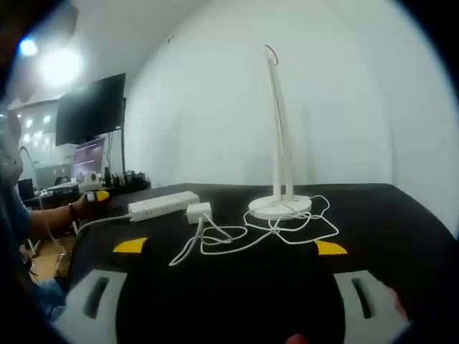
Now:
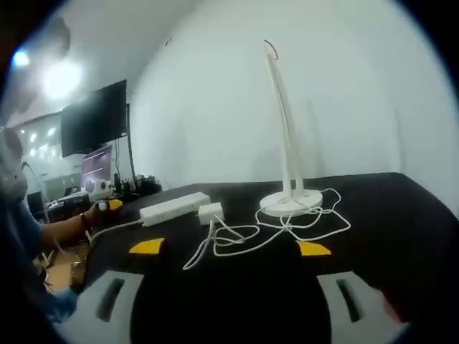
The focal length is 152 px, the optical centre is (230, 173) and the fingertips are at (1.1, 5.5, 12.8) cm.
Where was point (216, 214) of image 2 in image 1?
[206, 213]
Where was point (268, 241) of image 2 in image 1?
[256, 242]
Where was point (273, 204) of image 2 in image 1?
[262, 207]
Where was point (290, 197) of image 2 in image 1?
[280, 201]
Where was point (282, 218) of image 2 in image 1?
[271, 221]
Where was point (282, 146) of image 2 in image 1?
[275, 151]
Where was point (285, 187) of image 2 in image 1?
[275, 191]
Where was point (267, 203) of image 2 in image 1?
[256, 205]
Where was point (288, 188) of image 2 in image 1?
[278, 193]
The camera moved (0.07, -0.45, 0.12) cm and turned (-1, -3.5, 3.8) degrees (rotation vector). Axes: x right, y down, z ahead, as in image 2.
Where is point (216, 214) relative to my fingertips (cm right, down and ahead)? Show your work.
Same point in image 1: (206, 213)
Lens distortion: small
Corrected for the turn = (206, 213) rotated by (1, 3.5, -3.8) degrees = (218, 211)
Parallax in y = 211 - 214 = -3 px, too small to triangulate
Depth ~ 29.8 cm
Right of the camera ~ -2.8 cm
Down from the camera ~ 8.3 cm
Offset = (right, down, depth) - fingertips = (-2.8, 8.3, 29.8) - (1.1, 5.5, 12.8) = (-3.9, 2.8, 17.0) cm
Would the fingertips close on that exact spot? no
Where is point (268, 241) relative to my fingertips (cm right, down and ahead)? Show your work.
Same point in image 1: (256, 242)
Lens distortion: small
Corrected for the turn = (256, 242) rotated by (1, 3.5, -3.8) degrees = (270, 238)
Parallax in y = 238 - 241 = -3 px, too small to triangulate
Depth ~ 19.5 cm
Right of the camera ~ 5.4 cm
Down from the camera ~ 9.7 cm
Offset = (right, down, depth) - fingertips = (5.4, 9.7, 19.5) - (1.1, 5.5, 12.8) = (4.3, 4.2, 6.7) cm
Would the fingertips close on that exact spot? no
